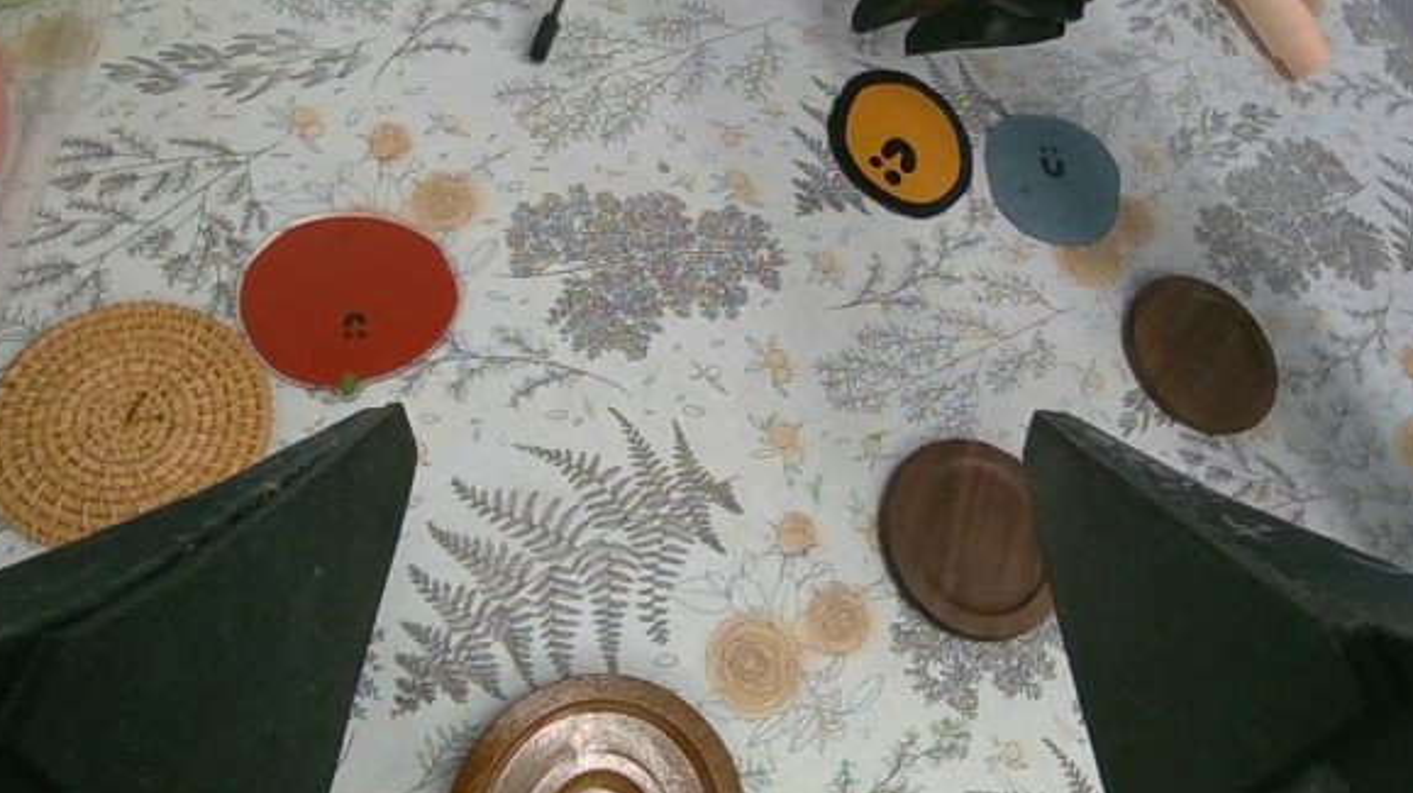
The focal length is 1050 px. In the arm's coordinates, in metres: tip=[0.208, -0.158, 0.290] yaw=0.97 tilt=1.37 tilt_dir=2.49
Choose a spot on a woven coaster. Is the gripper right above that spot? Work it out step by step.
Woven coaster: at (133, 401)
Spot straight below the gripper: (509, 694)
Error right in the picture ≈ -0.151 m
Error up in the picture ≈ 0.097 m
Picture right, in the arm's axes = (cos(yaw), sin(yaw)) = (cos(0.97), sin(0.97)) = (0.565, 0.825)
Picture up, in the arm's axes = (-sin(yaw), cos(yaw)) = (-0.825, 0.565)
Move = error right × picture right + error up × picture up = -0.151 × (0.565, 0.825) + 0.097 × (-0.825, 0.565) = (-0.165, -0.070) m
New position = tip + move = (0.208, -0.158) + (-0.165, -0.070) = (0.043, -0.228) m
Distance to move = √((-0.165)² + (-0.070)²) = 0.179 m
Lined up (within 0.02 m)? 0.179 ≥ 0.02, so no
